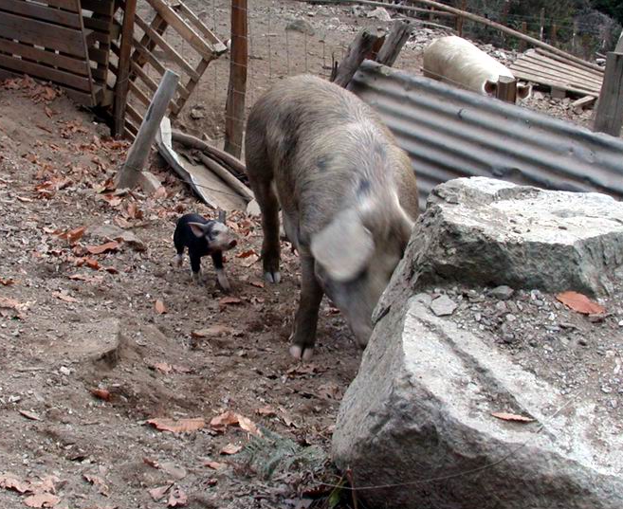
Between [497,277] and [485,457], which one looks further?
[497,277]

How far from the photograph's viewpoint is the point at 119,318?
207 inches

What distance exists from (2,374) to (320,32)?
13.1 metres

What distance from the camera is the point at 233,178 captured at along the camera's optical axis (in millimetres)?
9004

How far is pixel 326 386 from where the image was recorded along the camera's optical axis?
5.17 metres

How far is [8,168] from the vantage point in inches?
289

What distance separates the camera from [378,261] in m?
4.58

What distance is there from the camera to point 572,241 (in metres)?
3.39

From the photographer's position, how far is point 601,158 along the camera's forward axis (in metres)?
5.99

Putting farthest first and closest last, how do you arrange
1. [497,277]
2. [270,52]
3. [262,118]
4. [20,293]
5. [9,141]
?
[270,52], [9,141], [262,118], [20,293], [497,277]

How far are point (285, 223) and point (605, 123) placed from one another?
2220 millimetres

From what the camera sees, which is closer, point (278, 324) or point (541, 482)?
point (541, 482)

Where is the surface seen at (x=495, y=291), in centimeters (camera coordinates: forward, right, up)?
(333, 67, -13)

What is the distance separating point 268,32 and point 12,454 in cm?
1263

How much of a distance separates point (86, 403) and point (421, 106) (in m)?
3.76

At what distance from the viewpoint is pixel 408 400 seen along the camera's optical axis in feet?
9.43

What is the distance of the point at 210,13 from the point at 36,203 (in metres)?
10.4

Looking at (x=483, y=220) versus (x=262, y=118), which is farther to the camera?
(x=262, y=118)

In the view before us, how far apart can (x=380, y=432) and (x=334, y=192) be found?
7.40ft

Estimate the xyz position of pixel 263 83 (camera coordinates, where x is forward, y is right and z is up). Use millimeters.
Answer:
(12322, -654, 2309)

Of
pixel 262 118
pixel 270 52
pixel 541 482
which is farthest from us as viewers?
pixel 270 52

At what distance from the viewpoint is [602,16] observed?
1006 inches

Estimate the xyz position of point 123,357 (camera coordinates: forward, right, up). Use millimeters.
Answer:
(4735, -972, -535)
